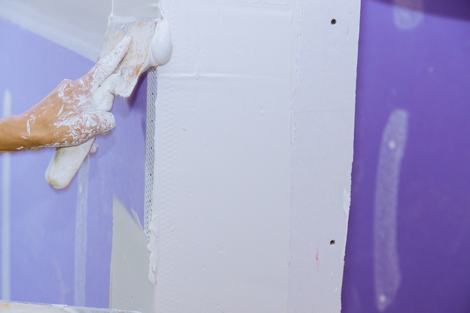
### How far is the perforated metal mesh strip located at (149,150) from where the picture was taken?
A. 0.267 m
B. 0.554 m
B. 0.554 m

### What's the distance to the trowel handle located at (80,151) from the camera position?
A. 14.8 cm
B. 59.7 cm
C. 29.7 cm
B. 59.7 cm

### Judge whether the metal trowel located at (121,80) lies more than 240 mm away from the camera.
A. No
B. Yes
B. Yes

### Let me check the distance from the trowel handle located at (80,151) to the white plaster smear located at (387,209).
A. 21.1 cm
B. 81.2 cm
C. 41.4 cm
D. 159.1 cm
C. 41.4 cm

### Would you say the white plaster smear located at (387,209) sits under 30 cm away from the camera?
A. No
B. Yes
A. No

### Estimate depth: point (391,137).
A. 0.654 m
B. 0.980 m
A. 0.654 m

